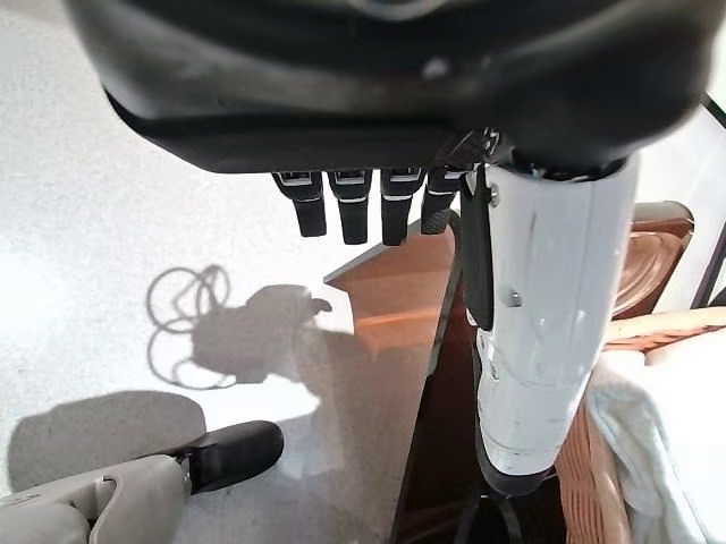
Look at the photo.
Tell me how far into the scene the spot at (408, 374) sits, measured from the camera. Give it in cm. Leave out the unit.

55.2

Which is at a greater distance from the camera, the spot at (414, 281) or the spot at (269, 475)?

spot at (414, 281)

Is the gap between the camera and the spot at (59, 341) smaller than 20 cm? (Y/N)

N.

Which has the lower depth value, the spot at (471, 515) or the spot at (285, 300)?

spot at (471, 515)

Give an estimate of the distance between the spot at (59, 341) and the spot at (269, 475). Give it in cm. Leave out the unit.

29.4

